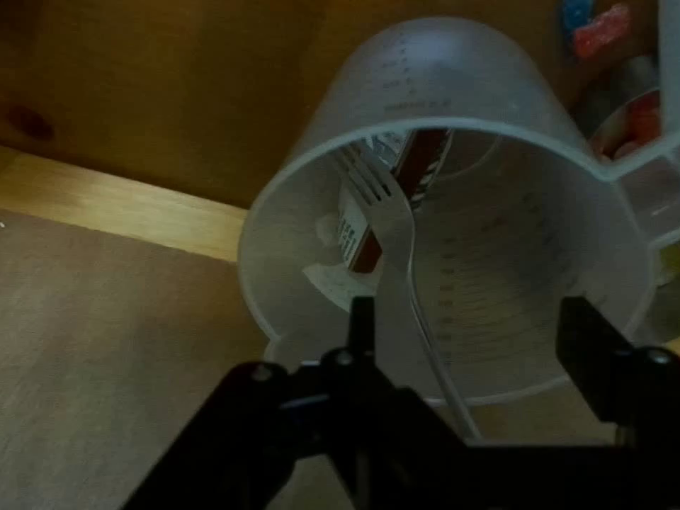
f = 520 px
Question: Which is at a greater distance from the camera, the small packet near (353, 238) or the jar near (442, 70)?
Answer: small packet

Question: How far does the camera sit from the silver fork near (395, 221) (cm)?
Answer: 21.5

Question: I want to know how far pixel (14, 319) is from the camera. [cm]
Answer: 22.7

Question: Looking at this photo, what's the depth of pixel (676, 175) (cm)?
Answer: 14.6

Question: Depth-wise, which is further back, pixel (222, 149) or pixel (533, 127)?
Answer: pixel (222, 149)

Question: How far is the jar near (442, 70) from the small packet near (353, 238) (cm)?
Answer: 9.0

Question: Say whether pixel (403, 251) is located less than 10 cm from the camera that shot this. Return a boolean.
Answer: False

